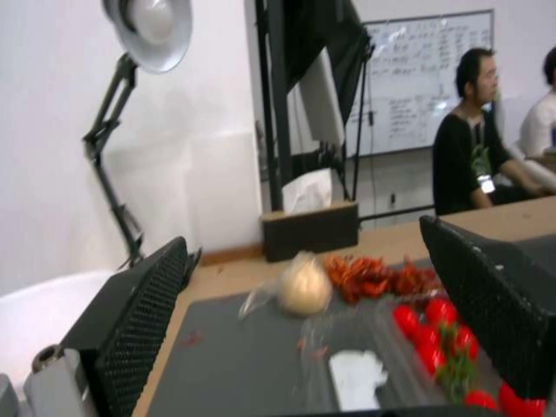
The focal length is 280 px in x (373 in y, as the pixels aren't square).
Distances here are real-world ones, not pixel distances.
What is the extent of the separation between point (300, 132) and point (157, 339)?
269.1cm

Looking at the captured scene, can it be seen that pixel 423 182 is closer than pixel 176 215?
No

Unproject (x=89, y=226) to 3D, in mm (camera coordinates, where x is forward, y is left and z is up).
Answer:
(714, 478, -21)

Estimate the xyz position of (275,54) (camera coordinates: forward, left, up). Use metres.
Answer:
(0.819, 0.005, 0.352)

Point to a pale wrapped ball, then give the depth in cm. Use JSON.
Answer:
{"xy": [304, 285], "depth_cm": 42.3}

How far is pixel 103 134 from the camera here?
567 mm

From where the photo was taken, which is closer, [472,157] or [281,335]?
[281,335]

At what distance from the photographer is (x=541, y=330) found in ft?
0.220

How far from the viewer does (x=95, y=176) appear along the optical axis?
697mm

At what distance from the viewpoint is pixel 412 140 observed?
2.640 metres

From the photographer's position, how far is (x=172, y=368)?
0.369m

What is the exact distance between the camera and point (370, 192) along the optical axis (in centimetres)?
287.1

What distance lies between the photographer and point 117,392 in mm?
74

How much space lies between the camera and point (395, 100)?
2545 millimetres

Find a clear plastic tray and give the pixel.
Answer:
(397, 353)

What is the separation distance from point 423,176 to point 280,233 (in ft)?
8.955

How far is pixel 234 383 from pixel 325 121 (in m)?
1.164

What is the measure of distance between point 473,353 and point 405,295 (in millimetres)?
133

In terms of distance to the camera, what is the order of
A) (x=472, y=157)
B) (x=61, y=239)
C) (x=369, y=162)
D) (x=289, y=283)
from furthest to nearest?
1. (x=369, y=162)
2. (x=472, y=157)
3. (x=61, y=239)
4. (x=289, y=283)
